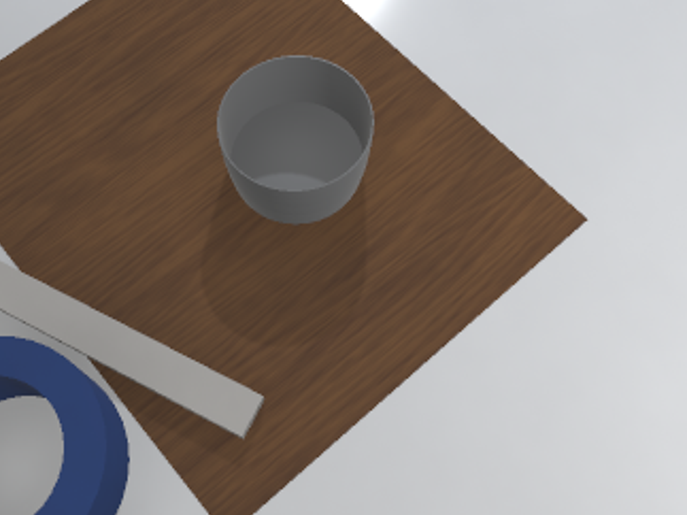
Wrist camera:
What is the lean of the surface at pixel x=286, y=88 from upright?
4 degrees
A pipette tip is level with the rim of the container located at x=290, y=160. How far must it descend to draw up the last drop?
4.1 centimetres
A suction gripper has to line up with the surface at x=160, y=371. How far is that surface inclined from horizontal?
0 degrees
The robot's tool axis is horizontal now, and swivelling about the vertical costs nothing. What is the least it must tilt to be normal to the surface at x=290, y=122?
90 degrees
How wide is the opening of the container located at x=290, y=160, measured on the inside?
8.2 centimetres
